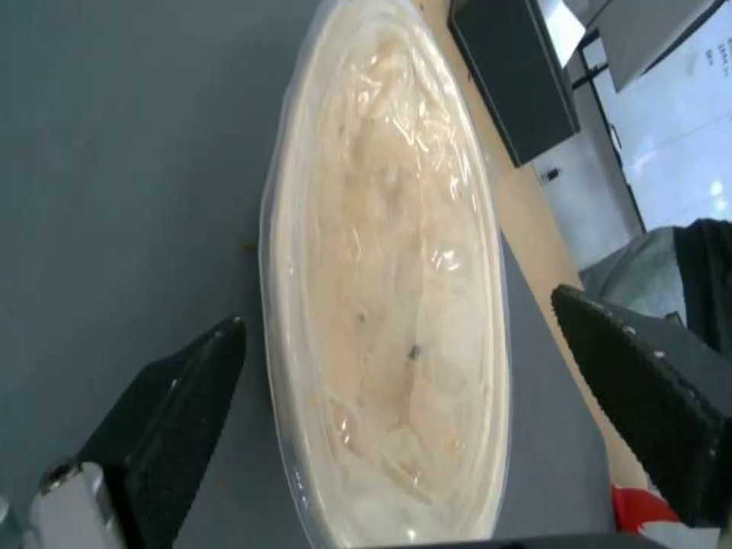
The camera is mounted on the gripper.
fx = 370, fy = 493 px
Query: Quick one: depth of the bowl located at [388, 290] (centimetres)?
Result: 18.3
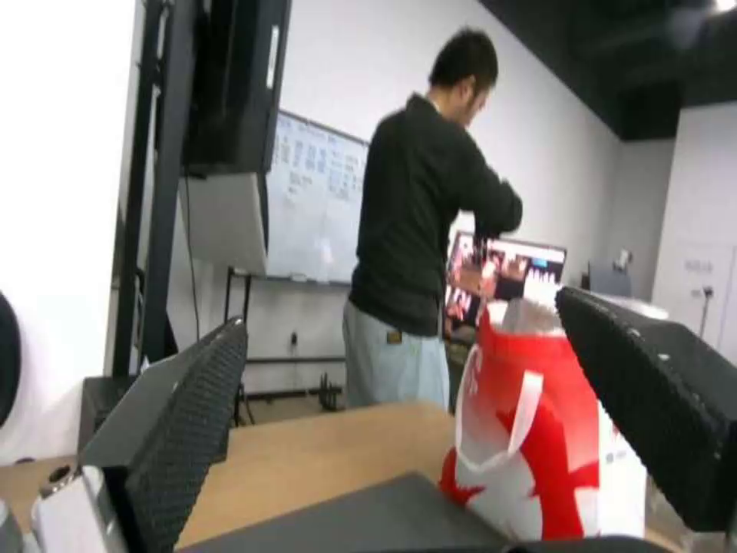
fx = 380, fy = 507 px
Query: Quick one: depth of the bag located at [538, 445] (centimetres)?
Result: 51.2
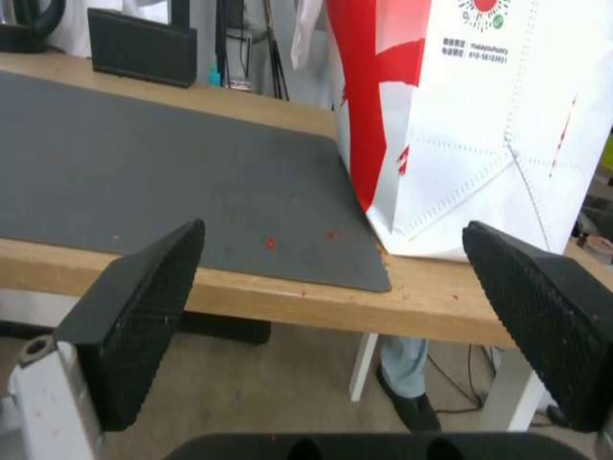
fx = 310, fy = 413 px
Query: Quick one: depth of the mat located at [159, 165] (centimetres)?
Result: 37.8
